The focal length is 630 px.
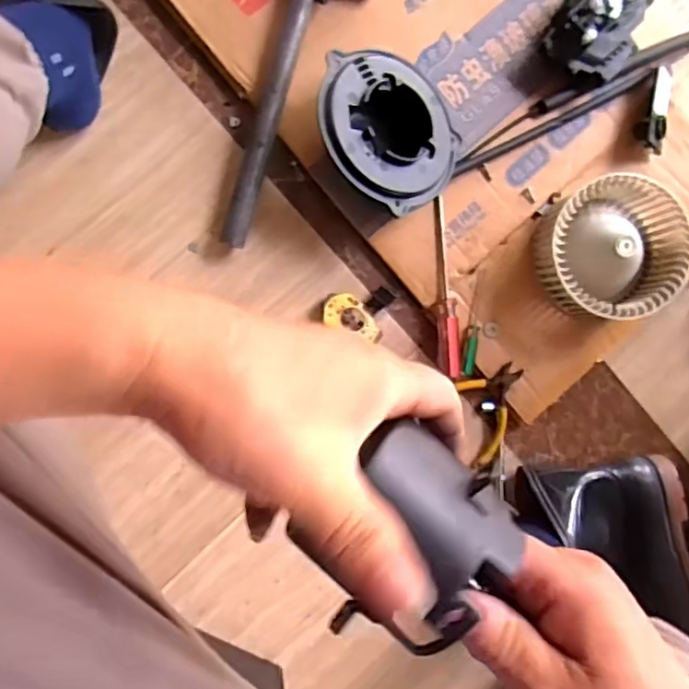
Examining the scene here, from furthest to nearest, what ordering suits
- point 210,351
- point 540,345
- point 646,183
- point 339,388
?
point 540,345
point 646,183
point 339,388
point 210,351

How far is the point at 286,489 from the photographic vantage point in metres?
0.19

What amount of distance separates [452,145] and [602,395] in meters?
0.34

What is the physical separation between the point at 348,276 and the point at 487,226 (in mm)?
162

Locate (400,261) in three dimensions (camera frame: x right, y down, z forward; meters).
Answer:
(0.060, -0.090, 0.679)

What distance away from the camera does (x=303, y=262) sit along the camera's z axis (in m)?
0.67

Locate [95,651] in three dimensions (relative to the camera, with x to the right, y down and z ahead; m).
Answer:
(-0.108, 0.133, 0.271)

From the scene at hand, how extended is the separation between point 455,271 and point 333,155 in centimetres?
19.1

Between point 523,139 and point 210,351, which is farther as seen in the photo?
point 523,139

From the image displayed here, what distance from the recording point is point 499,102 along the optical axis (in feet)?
2.24

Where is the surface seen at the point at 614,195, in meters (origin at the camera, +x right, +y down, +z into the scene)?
(0.273, -0.150, 0.633)

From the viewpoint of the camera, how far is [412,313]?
0.69 m

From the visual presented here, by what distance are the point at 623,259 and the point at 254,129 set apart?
1.286ft

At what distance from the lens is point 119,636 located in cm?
27.9

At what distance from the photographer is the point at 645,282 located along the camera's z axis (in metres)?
0.69

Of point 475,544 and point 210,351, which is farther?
point 475,544

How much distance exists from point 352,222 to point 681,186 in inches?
14.63

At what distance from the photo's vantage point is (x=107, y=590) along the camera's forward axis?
279mm

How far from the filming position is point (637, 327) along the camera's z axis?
714 mm

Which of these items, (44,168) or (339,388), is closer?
(339,388)

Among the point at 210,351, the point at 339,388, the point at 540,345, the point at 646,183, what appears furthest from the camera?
the point at 540,345

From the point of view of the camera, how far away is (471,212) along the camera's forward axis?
67.9 centimetres

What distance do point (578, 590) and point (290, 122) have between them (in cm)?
53.8
